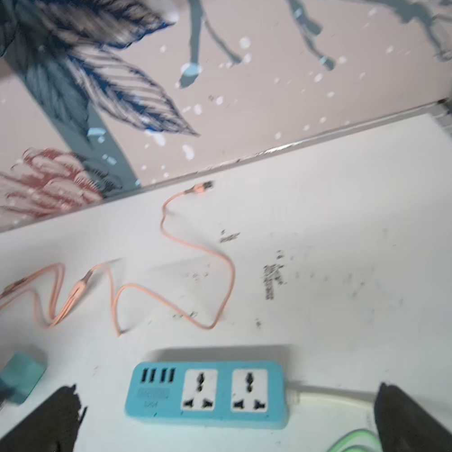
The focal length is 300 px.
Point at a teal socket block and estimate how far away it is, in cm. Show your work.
Location: (21, 373)
Opposite edges: (4, 367), (34, 387)
Apparent size = √((34 − 4)² + (387 − 367)²) = 36 px
Real size ≈ 4.3 cm
Depth = focal length × real size ÷ apparent size = 300 × 4.3 ÷ 36 = 35.8 cm
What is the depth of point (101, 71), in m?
0.457
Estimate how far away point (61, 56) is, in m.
0.440
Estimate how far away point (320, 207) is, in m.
0.425
